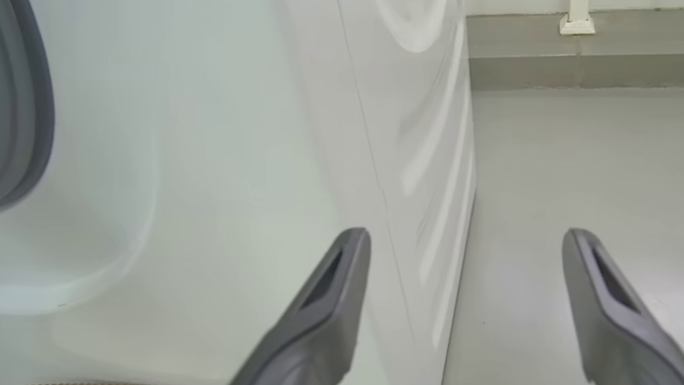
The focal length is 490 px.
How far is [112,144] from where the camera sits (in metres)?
0.272

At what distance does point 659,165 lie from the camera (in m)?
0.648

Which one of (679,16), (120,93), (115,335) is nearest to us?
(120,93)

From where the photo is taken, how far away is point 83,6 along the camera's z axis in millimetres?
220

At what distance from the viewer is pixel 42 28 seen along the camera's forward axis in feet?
0.778

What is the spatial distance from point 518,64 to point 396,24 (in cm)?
66.4

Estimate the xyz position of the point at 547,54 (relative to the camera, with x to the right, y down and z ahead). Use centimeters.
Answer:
(38.2, -26.1, 84.2)

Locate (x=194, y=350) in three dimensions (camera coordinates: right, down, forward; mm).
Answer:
(-94, 103, 351)

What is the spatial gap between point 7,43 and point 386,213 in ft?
0.652

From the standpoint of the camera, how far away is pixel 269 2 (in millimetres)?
171

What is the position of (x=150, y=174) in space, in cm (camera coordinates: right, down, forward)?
(-9.0, -1.0, 25.6)

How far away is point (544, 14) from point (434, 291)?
30.49 inches

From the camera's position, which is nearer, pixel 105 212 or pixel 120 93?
pixel 120 93

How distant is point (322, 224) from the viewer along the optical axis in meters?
0.233

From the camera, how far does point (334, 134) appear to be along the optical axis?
0.714 feet

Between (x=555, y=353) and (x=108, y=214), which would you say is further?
(x=555, y=353)

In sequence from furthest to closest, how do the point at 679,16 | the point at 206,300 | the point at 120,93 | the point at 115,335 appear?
the point at 679,16 → the point at 115,335 → the point at 206,300 → the point at 120,93

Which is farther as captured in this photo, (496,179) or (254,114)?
(496,179)

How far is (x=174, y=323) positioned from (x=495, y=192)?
484mm

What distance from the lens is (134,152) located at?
267 millimetres

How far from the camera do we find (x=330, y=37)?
8.11 inches

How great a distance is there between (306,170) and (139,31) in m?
0.081

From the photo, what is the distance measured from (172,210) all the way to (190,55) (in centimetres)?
9.3
